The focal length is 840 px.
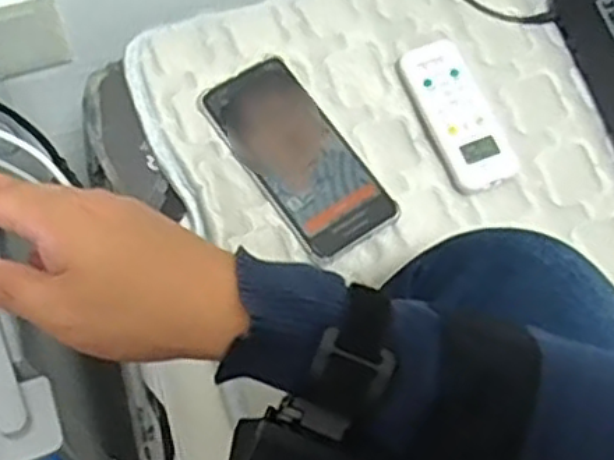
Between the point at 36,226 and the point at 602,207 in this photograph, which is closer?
the point at 36,226

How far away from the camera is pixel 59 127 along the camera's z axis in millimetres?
824

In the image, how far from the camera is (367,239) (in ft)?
2.059

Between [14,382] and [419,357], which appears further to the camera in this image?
[14,382]

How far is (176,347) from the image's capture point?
0.370m

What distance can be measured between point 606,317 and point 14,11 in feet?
1.758

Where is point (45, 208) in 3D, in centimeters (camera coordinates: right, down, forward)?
(-12.0, -1.0, 38.4)

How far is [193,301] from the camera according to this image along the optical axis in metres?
0.371

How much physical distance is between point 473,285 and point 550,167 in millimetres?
243

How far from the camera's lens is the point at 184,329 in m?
0.370

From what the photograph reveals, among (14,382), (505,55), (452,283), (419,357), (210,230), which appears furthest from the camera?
(505,55)

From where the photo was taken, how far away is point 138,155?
25.35 inches

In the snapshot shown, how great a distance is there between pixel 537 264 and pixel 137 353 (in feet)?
0.735

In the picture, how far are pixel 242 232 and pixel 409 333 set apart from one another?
26.3 centimetres

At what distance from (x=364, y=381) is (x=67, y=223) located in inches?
5.98

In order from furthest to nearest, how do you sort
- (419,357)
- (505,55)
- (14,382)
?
(505,55) > (14,382) > (419,357)

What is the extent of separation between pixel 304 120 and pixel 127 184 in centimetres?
14.2

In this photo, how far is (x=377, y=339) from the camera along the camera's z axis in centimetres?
37.3

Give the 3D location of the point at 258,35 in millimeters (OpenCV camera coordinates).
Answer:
(-39, -156, 691)

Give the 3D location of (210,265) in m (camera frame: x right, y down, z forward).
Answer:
(-0.044, 0.016, 0.382)

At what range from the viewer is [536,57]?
70.0cm

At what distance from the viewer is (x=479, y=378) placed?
0.365 metres

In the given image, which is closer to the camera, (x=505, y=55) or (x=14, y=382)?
(x=14, y=382)
